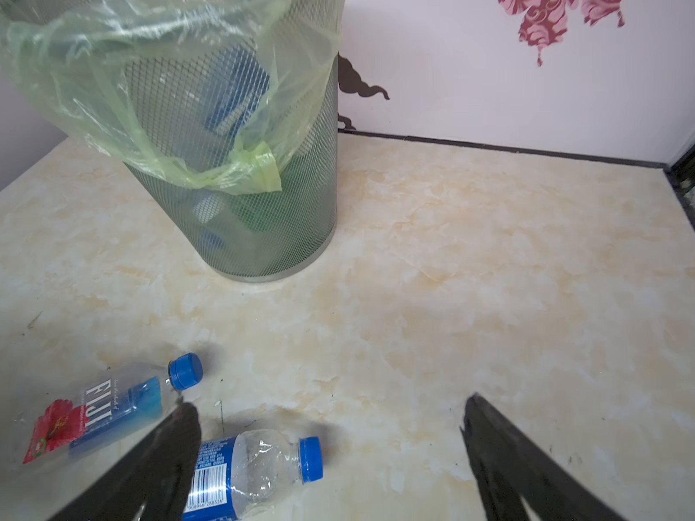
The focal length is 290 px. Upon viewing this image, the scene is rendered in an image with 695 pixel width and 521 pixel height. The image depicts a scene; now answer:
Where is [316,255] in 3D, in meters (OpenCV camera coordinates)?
(-0.043, -0.008, 0.394)

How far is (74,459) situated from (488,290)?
18.79 inches

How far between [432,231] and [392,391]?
21.2 cm

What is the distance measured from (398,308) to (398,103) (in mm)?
374

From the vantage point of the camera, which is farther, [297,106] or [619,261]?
[619,261]

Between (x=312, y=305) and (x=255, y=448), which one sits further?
(x=312, y=305)

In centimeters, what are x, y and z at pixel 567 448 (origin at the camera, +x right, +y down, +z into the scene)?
(19.9, 15.9, 28.5)

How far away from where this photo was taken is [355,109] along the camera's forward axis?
0.564 meters

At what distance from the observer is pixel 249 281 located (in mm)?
379

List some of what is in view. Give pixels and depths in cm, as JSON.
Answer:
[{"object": "green liner", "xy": [110, 97], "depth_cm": 15.8}]

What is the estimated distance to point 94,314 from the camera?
0.365 metres

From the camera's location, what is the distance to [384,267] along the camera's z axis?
39.2 cm

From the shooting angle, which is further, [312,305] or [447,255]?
[447,255]

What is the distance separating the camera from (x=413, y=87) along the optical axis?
0.515 m

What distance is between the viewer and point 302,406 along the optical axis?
0.305 metres

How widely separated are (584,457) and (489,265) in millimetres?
193

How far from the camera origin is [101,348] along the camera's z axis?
341 millimetres

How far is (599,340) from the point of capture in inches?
13.24
